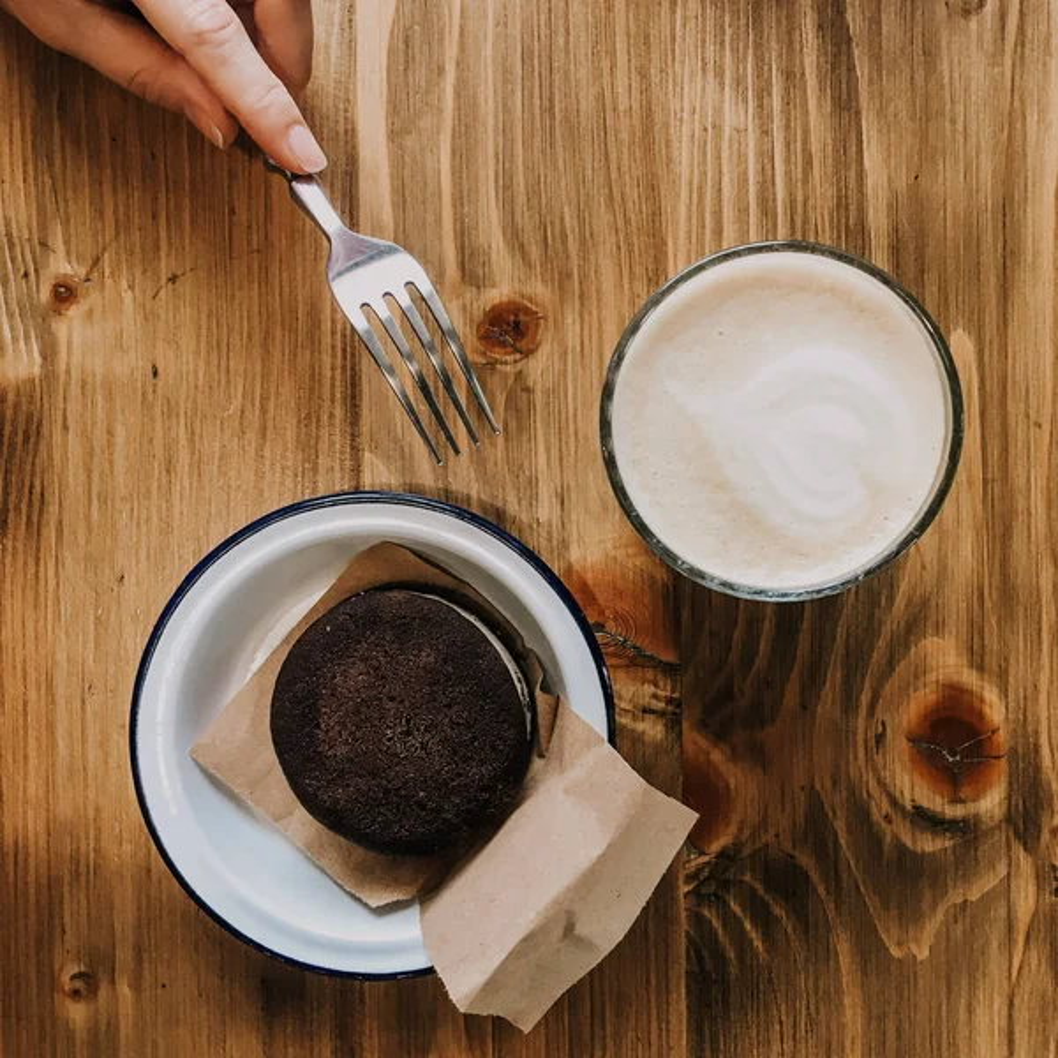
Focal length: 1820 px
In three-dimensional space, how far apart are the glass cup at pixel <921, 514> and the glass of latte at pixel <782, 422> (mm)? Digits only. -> 45
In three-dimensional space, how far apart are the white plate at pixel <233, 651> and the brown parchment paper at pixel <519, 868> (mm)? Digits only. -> 106
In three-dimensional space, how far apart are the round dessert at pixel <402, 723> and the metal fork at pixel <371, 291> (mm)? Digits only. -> 127
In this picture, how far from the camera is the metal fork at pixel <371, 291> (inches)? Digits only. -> 21.1
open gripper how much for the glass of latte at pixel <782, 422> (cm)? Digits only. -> 9.6
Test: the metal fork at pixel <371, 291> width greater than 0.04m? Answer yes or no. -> No.
